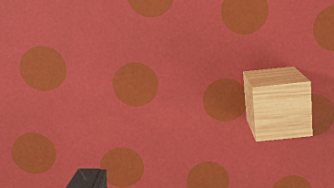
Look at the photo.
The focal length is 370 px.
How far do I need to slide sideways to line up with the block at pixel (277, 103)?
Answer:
33 mm to the right.
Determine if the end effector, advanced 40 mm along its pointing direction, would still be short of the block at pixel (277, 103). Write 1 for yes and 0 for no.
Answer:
1
